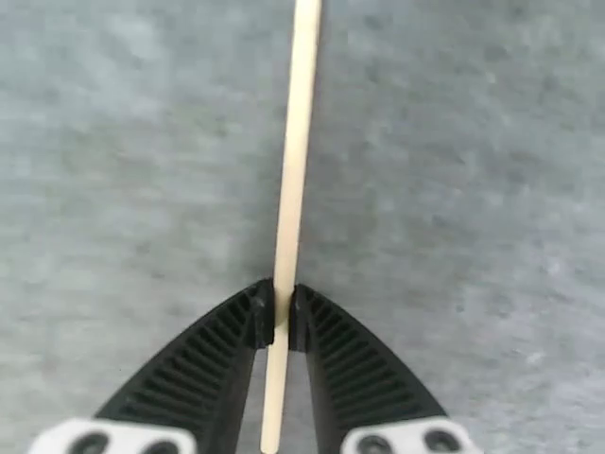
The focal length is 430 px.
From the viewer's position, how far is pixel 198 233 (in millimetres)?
116

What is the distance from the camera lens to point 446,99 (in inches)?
4.31

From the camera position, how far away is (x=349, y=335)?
10.4 centimetres

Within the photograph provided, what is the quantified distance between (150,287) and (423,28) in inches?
3.89

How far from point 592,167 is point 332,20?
8.0cm

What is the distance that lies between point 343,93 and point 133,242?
0.225 feet

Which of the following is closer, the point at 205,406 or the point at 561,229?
the point at 205,406

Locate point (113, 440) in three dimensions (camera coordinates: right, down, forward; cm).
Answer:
(-3.2, 3.5, 7.0)

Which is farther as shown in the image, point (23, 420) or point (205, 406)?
point (23, 420)

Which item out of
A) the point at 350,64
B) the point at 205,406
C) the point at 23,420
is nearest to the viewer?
the point at 205,406

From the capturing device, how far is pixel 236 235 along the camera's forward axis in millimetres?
117

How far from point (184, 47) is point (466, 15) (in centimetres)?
6.9

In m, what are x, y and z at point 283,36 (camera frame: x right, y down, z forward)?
(-0.007, -0.046, 0.104)

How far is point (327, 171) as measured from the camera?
0.372 feet

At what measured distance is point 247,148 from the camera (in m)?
0.111

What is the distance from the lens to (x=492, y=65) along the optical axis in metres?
0.108

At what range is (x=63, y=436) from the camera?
71 millimetres

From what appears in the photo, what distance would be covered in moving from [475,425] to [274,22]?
0.435 feet

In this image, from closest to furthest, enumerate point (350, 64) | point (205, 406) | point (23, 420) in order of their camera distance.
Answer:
point (205, 406) → point (350, 64) → point (23, 420)

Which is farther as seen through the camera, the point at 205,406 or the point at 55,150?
the point at 55,150

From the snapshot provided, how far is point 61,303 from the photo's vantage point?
0.121 meters

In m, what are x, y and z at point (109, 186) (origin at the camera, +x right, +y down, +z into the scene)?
(-0.053, -0.011, 0.112)
